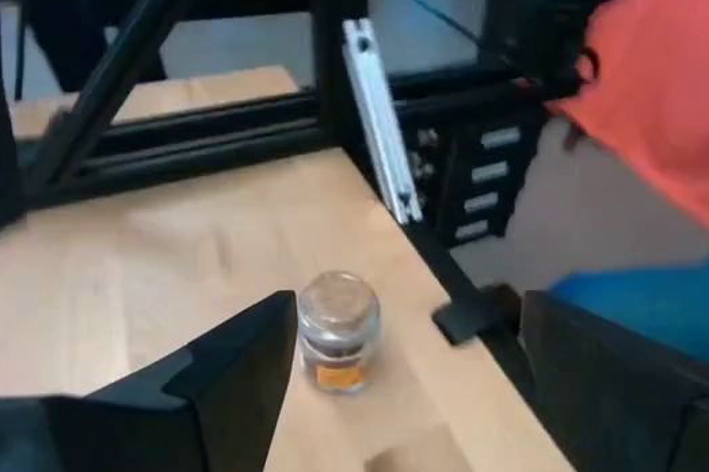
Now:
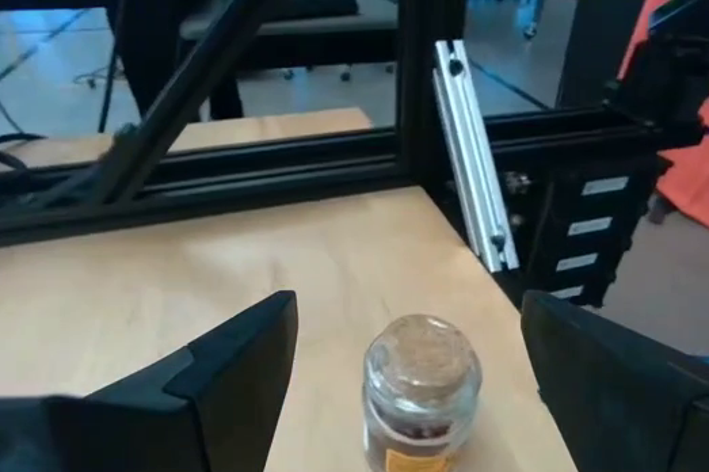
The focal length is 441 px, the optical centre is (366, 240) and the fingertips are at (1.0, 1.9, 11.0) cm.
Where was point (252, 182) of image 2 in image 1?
[189, 153]
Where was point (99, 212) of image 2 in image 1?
[46, 191]
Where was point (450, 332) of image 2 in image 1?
[356, 282]
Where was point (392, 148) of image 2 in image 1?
[313, 112]
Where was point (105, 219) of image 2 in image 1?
[53, 196]
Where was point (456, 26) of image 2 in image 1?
[361, 6]
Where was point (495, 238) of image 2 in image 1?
[401, 194]
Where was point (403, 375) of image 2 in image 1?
[324, 316]
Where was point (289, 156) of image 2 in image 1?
[220, 125]
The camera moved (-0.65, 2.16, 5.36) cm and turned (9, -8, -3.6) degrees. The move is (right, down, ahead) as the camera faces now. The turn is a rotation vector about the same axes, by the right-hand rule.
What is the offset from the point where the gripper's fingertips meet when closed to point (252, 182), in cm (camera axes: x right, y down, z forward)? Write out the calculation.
In image 1: (189, 153)
Lens distortion: small
Corrected for the turn = (189, 153) rotated by (-9, 8, 3.6) degrees = (263, 217)
Shift in y = 217 - 182 = 35 px
Pixels from centre = 217 - 240 = -23 px
Depth = (focal length * move down - pixels from centre * move ahead) / shift = (441 * 2.16 - (-23) * 5.36) / 35 = (952.56 - (-123.28)) / 35 = 1075.84 / 35 = 30.7 cm
Right of the camera = (x - centre x) * depth / focal length = (252 - 366) * 30.7 / 441 = -7.9 cm
Down from the camera = (y - centre y) * depth / focal length = (182 - 240) * 30.7 / 441 = -4.0 cm
From the fingertips = (right, down, depth) - fingertips = (-7.9, -4.0, 30.7) - (1.0, 1.9, 11.0) = (-8.9, -5.9, 19.7) cm
Would closing now pinch that exact spot? no
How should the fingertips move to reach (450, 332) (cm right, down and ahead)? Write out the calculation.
In image 1: (356, 282)
Lens distortion: small
Corrected for the turn = (356, 282) rotated by (-9, 8, 3.6) degrees = (414, 355)
Shift in x = 414 - 450 = -36 px
Pixels from centre = 414 - 366 = 48 px
Depth = (focal length * move right - pixels from centre * move ahead) / shift = (441 * (-0.65) - 48 * 5.36) / (-36) = (-286.65 - 257.28) / (-36) = -543.93 / (-36) = 15.1 cm
Right of the camera = (x - centre x) * depth / focal length = (450 - 366) * 15.1 / 441 = 2.9 cm
Down from the camera = (y - centre y) * depth / focal length = (332 - 240) * 15.1 / 441 = 3.2 cm
From the fingertips = (right, down, depth) - fingertips = (2.9, 3.2, 15.1) - (1.0, 1.9, 11.0) = (1.9, 1.3, 4.1) cm
Would closing now pinch that exact spot? no
